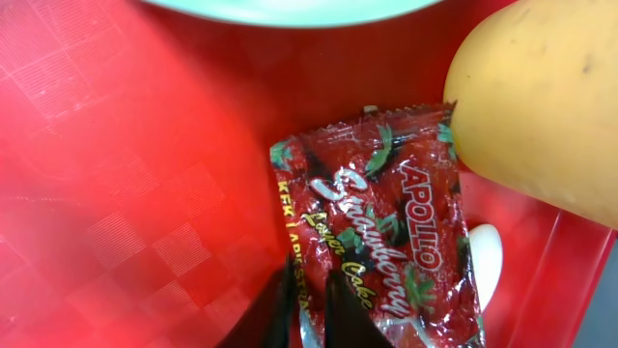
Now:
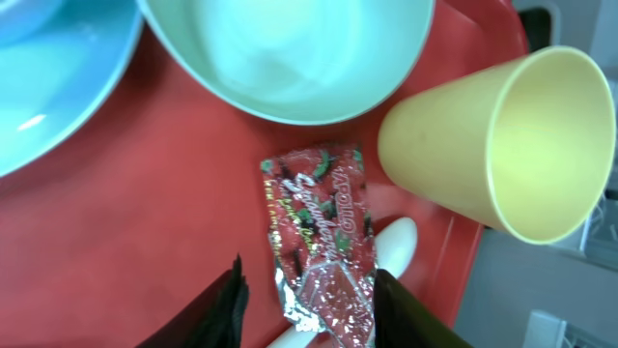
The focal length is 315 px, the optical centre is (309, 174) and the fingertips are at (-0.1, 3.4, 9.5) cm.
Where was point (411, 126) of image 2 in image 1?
[545, 46]
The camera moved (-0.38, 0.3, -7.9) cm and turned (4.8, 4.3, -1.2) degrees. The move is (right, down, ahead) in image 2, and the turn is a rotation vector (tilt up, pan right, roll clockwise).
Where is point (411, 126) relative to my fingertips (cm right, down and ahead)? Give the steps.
In image 1: (545, 46)
Lens distortion: small
Corrected for the turn = (545, 46) rotated by (-4.8, -4.3, 1.2) degrees = (506, 86)
Disparity in x = 506 − 411 = 95 px
Pixels from centre = 506 − 309 = 197 px
Depth = (focal length × move right − pixels from centre × move ahead) / disparity = (315 × (-0.38) − 197 × (-7.9)) / 95 = (-119.7 − (-1556.3)) / 95 = 1436.6 / 95 = 15.1 cm
Right of the camera = (x − centre x) × depth / focal length = (411 − 309) × 15.1 / 315 = 4.9 cm
Down from the camera = (y − centre y) × depth / focal length = (126 − 174) × 15.1 / 315 = -2.3 cm
Offset = (right, down, depth) − fingertips = (4.9, -2.3, 15.1) − (-0.1, 3.4, 9.5) = (5.0, -5.7, 5.6) cm
Between the fingers? no
